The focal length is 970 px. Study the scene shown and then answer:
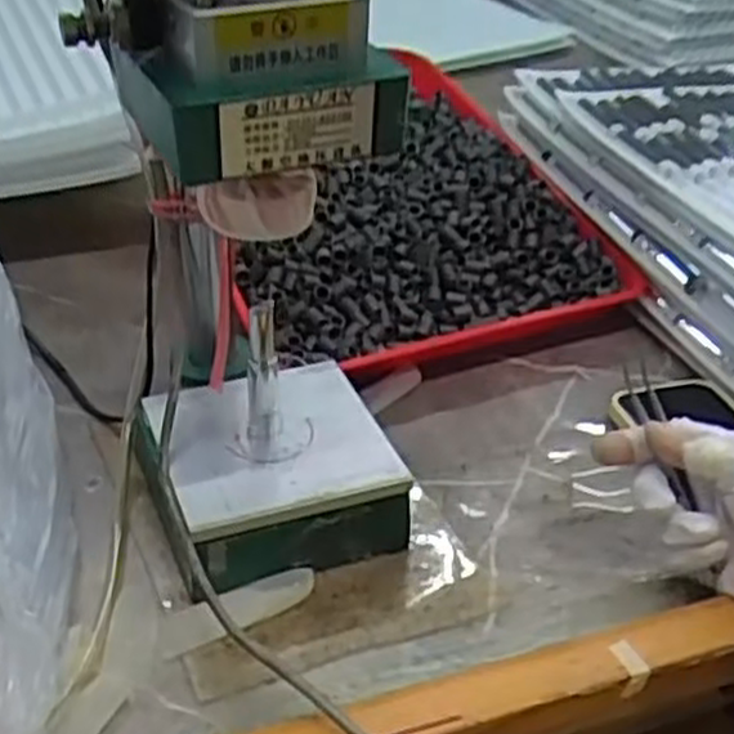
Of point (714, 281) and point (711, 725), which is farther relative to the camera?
point (714, 281)

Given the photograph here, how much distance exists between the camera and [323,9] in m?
0.386

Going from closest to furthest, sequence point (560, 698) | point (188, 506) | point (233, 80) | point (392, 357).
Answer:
point (233, 80)
point (560, 698)
point (188, 506)
point (392, 357)

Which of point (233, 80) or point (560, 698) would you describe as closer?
point (233, 80)

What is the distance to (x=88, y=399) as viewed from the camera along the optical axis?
0.637 metres

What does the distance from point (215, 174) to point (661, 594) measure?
0.316 m

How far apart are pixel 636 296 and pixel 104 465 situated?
388mm

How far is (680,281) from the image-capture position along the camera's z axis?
2.264ft

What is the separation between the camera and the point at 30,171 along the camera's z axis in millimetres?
701

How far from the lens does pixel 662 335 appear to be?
0.704m

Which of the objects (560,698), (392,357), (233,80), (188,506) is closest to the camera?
(233,80)

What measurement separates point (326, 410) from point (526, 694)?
197 mm

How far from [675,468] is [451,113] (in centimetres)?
46.7

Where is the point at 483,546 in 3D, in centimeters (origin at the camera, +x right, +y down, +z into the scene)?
(6.5, 10.0, 54.2)

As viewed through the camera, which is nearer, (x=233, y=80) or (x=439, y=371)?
(x=233, y=80)

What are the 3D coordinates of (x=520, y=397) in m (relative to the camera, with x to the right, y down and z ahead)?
(0.102, 0.021, 0.656)

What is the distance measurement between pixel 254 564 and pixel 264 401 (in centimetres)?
9.9

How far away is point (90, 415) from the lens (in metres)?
0.623

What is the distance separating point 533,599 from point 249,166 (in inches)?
10.57

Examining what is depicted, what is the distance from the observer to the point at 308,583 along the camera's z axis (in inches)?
19.75

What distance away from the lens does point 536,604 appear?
0.505 metres

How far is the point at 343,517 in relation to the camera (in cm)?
50.4

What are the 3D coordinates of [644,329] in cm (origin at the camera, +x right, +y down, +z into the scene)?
(20.0, -2.7, 72.3)
